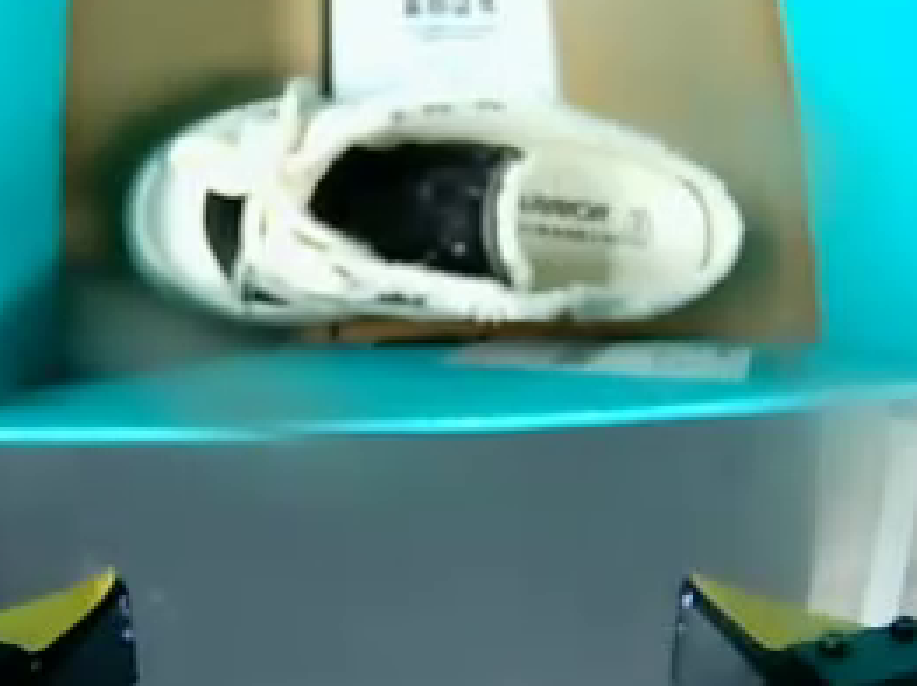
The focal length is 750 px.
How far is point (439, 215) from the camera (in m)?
0.268
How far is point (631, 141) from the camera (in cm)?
28.1
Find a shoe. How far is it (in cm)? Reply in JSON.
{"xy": [288, 211], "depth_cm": 26.3}
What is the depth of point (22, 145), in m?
0.298
